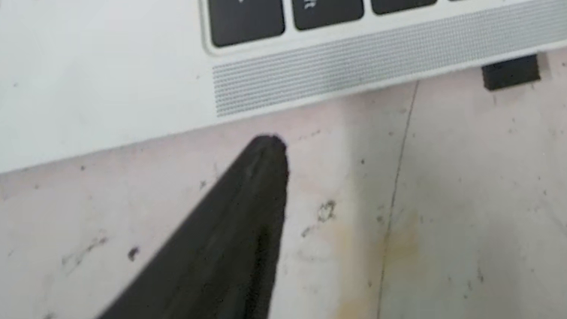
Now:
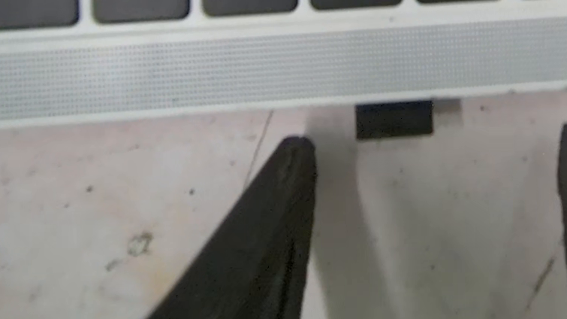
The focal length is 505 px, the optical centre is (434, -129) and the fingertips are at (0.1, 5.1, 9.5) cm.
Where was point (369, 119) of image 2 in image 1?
[496, 74]
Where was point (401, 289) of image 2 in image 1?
[524, 213]
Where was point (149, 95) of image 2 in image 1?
[341, 78]
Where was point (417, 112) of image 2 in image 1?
[529, 64]
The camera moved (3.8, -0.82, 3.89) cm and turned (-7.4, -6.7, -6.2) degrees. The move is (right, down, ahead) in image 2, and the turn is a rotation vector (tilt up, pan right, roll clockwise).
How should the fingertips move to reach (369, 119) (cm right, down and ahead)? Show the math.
Same point in image 1: (496, 74)
Lens distortion: small
With the camera's turn undone = (496, 74) rotated by (7.4, 6.7, 6.2) degrees = (535, 13)
Shift in x = 535 − 369 = 166 px
Pixels from centre = 535 − 434 = 101 px
Depth = (focal length × move right − pixels from centre × move ahead) ÷ shift = (505 × 3.8 − 101 × 3.89) ÷ 166 = (1919 − 392.89) ÷ 166 = 1526.11 ÷ 166 = 9.2 cm
Right of the camera ≈ -1.2 cm
Down from the camera ≈ 4.2 cm
From the fingertips = (right, down, depth) − fingertips = (-1.2, 4.2, 9.2) − (0.1, 5.1, 9.5) = (-1.3, -0.9, -0.3) cm
Between the fingers? yes
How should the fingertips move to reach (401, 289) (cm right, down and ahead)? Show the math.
Same point in image 1: (524, 213)
Lens distortion: small
With the camera's turn undone = (524, 213) rotated by (7.4, 6.7, 6.2) degrees = (545, 142)
Shift in y = 142 − 289 = -147 px
Pixels from centre = 142 − (-129) = 271 px
Depth = (focal length × move down − pixels from centre × move ahead) ÷ shift = (505 × (-0.82) − 271 × 3.89) ÷ (-147) = (-414.1 − 1054.19) ÷ (-147) = -1468.29 ÷ (-147) = 10.0 cm
Right of the camera ≈ -0.6 cm
Down from the camera ≈ 7.8 cm
From the fingertips = (right, down, depth) − fingertips = (-0.6, 7.8, 10.0) − (0.1, 5.1, 9.5) = (-0.7, 2.7, 0.5) cm
Between the fingers? no
